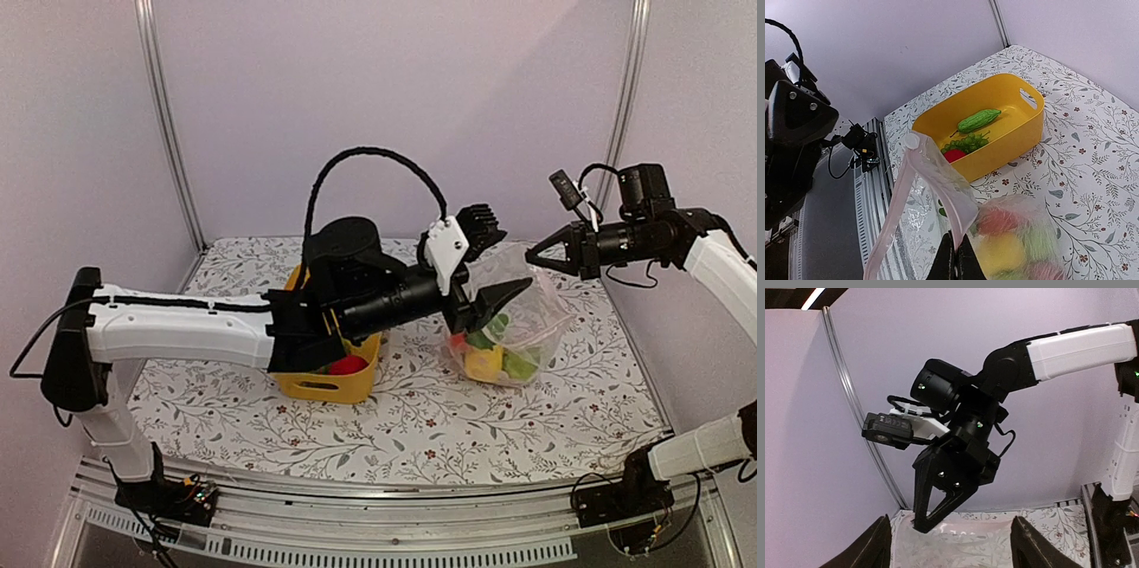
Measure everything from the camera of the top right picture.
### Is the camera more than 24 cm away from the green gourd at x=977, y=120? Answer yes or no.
Yes.

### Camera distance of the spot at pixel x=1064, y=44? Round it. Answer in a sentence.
The distance from the camera to the spot at pixel x=1064, y=44 is 56 cm.

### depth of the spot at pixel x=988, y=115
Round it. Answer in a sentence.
Along the camera's viewing axis, the spot at pixel x=988, y=115 is 55 cm out.

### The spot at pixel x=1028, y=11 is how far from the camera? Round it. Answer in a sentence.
The spot at pixel x=1028, y=11 appears at a camera distance of 61 cm.

